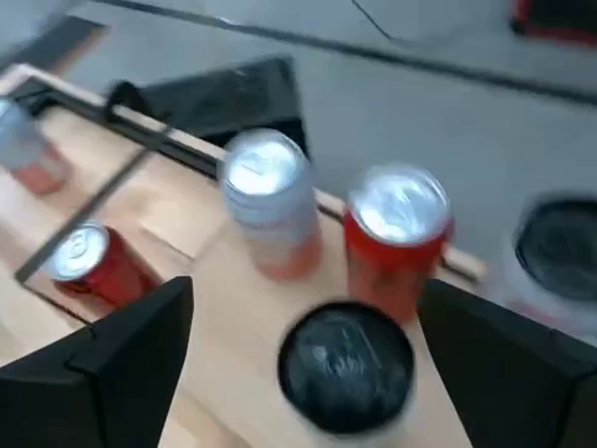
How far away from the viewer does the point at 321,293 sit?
1.134 ft

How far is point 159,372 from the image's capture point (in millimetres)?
81

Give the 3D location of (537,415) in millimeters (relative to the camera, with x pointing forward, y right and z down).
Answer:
(68, 39, 31)

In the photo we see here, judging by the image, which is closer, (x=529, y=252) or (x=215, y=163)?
(x=529, y=252)

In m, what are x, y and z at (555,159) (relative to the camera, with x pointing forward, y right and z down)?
(1.425, 0.872, -0.218)

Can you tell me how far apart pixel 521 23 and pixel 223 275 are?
6.234 ft

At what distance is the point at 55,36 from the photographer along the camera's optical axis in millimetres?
2310

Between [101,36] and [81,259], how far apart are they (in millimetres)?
2509

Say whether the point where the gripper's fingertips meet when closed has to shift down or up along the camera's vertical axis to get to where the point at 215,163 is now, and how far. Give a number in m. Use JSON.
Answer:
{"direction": "up", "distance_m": 0.092}

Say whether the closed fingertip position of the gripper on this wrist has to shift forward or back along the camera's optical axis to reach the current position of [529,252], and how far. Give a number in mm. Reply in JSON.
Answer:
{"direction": "forward", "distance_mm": 66}

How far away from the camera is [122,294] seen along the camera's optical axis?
1.074ft

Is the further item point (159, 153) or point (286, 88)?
point (286, 88)

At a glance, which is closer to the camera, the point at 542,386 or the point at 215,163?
the point at 542,386

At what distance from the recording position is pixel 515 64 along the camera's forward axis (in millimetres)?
1692

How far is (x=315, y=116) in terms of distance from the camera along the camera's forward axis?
67.37 inches

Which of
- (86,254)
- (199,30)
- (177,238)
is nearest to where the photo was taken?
(86,254)

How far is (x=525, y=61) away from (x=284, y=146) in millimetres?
1800

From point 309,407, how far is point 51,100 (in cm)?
66.2

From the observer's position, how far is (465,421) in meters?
0.088

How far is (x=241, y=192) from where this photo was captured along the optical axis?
0.261 metres

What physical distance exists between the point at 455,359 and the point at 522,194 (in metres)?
1.464

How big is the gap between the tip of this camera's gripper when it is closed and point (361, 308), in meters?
0.071

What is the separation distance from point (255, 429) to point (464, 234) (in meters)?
1.176

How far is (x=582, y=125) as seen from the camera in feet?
4.872

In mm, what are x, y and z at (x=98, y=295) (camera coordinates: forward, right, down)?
(315, -162, 58)

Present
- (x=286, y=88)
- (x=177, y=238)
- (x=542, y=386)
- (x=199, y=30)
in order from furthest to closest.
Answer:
(x=199, y=30) > (x=286, y=88) > (x=177, y=238) > (x=542, y=386)

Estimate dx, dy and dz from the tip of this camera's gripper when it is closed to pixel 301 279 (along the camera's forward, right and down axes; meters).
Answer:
(0.244, -0.001, 0.029)
